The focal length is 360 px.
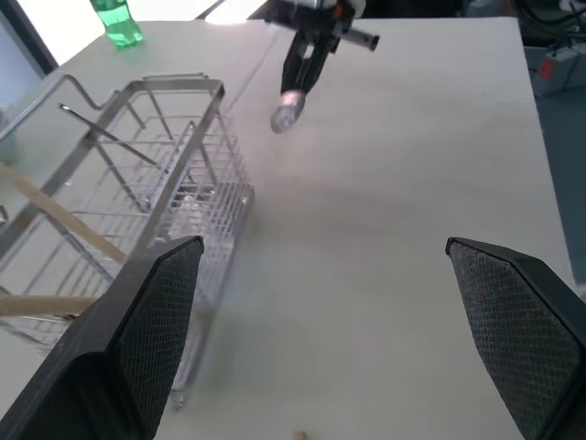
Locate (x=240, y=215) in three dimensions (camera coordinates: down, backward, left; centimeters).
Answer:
(-0.8, -36.8, 5.2)

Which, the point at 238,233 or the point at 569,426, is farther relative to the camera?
the point at 238,233

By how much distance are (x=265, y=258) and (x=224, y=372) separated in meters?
0.104

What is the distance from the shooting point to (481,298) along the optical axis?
0.283ft

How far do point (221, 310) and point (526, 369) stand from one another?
0.875 ft

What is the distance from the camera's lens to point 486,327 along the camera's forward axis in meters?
0.085

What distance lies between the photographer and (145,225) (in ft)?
0.648

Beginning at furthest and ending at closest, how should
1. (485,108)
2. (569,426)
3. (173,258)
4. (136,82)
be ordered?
(485,108), (136,82), (173,258), (569,426)

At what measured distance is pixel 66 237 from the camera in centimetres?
24.1

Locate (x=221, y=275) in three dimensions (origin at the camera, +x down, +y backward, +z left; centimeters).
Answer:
(4.7, -33.0, 6.5)

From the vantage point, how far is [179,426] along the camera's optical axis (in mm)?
257

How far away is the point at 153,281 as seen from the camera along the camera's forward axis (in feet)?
0.231

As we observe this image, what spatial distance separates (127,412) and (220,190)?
25.7cm

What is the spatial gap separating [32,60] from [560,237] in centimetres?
107.3

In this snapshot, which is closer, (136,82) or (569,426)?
(569,426)

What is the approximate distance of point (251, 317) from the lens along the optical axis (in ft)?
0.988

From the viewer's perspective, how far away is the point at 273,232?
354mm

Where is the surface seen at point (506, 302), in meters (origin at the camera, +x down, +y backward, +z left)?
(0.016, -0.075, -0.045)

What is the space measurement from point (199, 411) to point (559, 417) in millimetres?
251

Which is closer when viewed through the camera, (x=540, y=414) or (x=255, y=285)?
(x=540, y=414)

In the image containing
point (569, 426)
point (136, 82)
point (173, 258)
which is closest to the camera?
point (569, 426)

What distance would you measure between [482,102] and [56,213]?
0.457 metres

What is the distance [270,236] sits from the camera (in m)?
0.351
